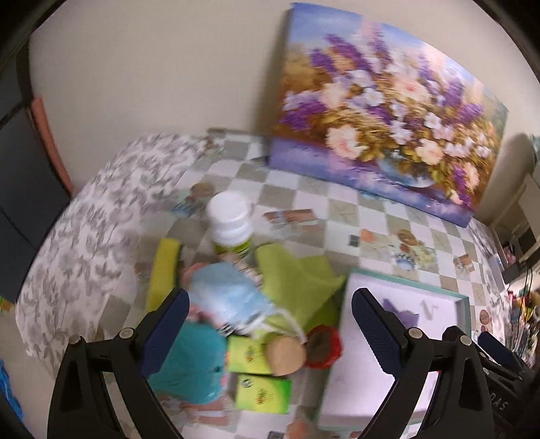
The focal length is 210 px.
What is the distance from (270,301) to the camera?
0.227 meters

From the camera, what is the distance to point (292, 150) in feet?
1.351

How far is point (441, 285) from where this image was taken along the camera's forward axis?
0.977 feet

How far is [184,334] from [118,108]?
2.525 feet

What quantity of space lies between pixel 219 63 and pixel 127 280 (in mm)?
511

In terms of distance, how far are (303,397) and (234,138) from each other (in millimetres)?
531

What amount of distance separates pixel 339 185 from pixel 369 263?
7.46 inches

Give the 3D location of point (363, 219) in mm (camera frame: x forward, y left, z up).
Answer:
(378, -186, 25)

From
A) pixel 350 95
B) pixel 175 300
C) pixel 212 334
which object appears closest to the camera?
pixel 175 300

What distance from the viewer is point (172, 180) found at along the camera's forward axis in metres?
0.410

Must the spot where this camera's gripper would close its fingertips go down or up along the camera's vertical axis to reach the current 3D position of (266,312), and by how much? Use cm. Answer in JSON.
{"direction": "down", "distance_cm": 5.2}

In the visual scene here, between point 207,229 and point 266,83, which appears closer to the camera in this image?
point 207,229

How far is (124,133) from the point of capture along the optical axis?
56.4cm

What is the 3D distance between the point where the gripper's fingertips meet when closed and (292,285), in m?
0.131

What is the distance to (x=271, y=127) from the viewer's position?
492 mm

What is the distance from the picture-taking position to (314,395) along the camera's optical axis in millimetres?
201

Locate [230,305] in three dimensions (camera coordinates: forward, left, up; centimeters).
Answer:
(19.8, 3.9, -7.4)

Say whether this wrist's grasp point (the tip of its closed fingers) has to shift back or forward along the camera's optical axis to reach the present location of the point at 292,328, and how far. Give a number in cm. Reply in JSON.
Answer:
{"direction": "forward", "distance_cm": 8.8}

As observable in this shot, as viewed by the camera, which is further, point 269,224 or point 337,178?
point 337,178

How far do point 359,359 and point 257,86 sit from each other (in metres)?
0.579

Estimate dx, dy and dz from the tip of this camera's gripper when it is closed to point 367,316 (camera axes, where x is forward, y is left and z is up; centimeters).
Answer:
(-4.2, -4.9, -0.7)

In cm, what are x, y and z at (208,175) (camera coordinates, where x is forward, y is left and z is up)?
(42.3, 13.0, 12.2)

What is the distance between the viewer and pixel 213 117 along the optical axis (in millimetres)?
491

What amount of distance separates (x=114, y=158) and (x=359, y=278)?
69.6cm

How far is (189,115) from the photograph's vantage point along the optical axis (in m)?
0.495

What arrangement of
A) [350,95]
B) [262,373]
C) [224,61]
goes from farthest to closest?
[224,61], [350,95], [262,373]

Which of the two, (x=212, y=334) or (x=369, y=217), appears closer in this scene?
(x=212, y=334)
